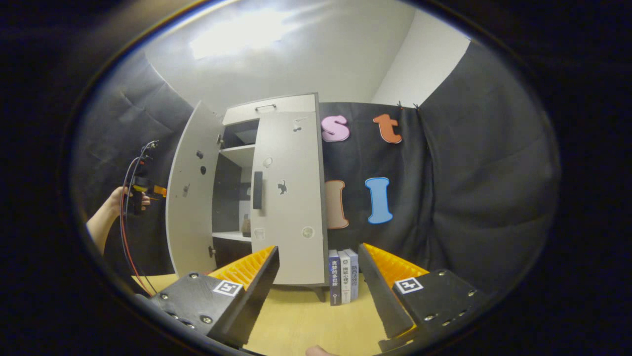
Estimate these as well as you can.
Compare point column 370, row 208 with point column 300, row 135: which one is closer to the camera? point column 300, row 135
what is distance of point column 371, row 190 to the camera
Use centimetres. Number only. 90.6
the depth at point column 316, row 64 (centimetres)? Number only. 143.6
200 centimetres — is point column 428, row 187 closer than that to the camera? Yes
